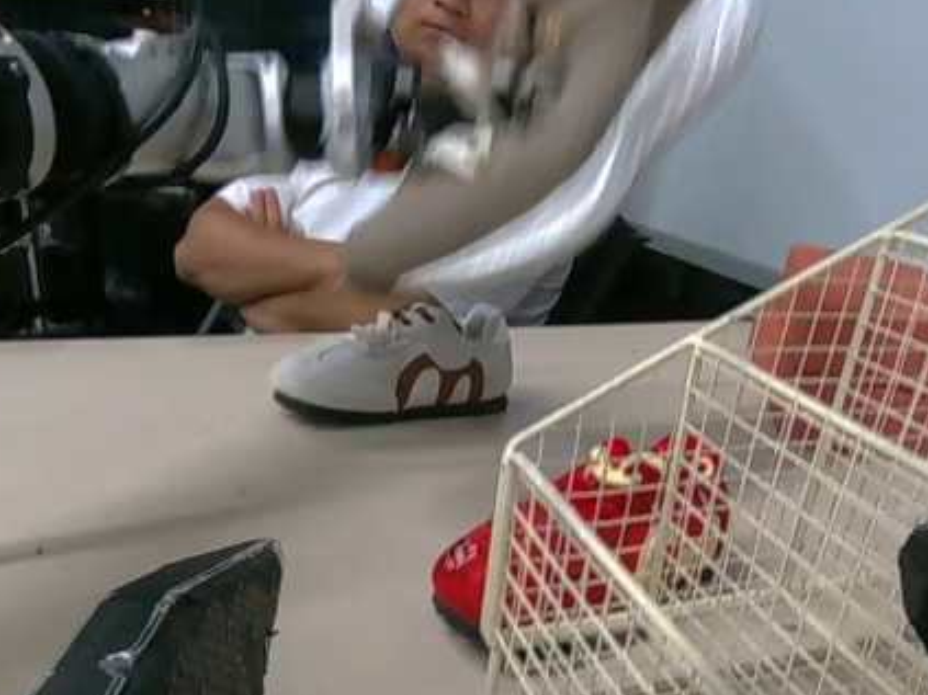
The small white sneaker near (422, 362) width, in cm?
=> 7.1 centimeters.
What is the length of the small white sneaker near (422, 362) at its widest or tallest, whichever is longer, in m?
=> 0.150 meters.
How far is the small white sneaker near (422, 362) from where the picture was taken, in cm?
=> 53.8 centimeters.
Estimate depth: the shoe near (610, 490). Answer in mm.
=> 365 millimeters.
